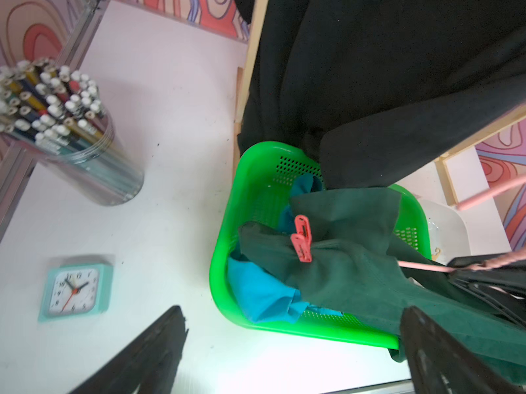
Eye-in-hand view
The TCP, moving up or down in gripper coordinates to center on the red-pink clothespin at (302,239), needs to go 4 cm down.
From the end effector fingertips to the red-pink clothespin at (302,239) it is 11 cm.
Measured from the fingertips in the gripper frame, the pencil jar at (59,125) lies 21 cm left, 5 cm up and 14 cm forward.
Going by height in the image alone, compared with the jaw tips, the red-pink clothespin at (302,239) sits higher.
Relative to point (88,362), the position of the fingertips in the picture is higher.
